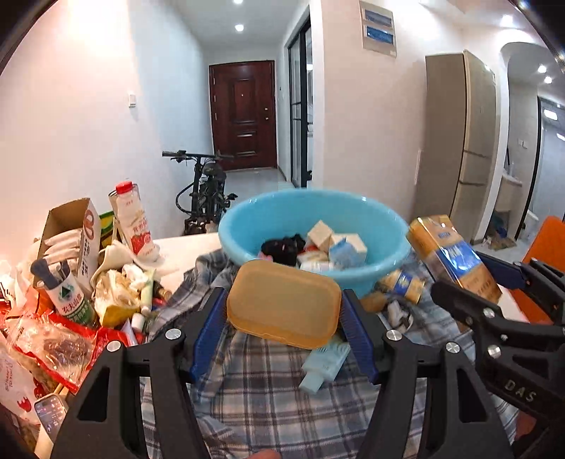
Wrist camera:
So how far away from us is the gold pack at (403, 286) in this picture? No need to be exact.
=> Around 33 cm
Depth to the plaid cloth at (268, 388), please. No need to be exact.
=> Around 22 cm
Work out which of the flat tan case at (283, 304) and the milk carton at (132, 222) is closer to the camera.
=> The flat tan case
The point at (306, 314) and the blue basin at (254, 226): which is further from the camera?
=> The blue basin at (254, 226)
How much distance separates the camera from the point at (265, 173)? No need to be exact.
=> Around 379 cm
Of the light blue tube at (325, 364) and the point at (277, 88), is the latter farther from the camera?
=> Yes
